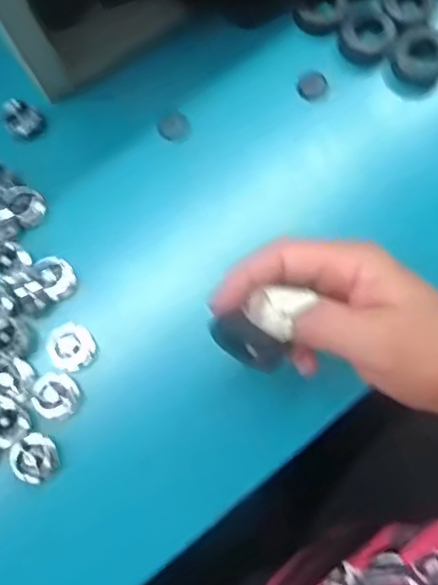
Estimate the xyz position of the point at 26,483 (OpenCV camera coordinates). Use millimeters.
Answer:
(-110, 108, 346)

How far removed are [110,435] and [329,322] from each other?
16.3cm

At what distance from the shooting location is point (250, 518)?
54.1 centimetres

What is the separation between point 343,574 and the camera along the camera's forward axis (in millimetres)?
340

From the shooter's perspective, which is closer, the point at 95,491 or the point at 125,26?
the point at 95,491

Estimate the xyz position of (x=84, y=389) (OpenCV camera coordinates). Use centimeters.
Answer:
(-8.1, 5.7, 35.9)

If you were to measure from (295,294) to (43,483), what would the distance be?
0.190 metres

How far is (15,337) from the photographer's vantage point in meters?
0.358

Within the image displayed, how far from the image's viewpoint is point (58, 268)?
366 millimetres

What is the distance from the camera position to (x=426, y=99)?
404 mm

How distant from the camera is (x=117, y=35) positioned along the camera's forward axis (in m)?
0.403

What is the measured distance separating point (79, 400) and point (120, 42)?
245 millimetres

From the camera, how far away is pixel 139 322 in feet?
1.221

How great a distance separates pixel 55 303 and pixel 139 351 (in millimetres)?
59

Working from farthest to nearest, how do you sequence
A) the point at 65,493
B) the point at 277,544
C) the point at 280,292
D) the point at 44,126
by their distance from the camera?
the point at 277,544, the point at 44,126, the point at 65,493, the point at 280,292

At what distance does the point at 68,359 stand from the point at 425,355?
0.207m

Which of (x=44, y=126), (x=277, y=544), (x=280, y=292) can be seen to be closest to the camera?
(x=280, y=292)

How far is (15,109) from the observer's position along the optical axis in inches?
15.13

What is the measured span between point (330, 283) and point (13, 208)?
0.705ft

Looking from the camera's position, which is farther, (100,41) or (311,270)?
(100,41)

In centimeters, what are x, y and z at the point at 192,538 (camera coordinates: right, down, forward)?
(-1.5, 13.4, 33.7)

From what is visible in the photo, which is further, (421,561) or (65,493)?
(65,493)

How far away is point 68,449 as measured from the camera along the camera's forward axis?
0.351 metres
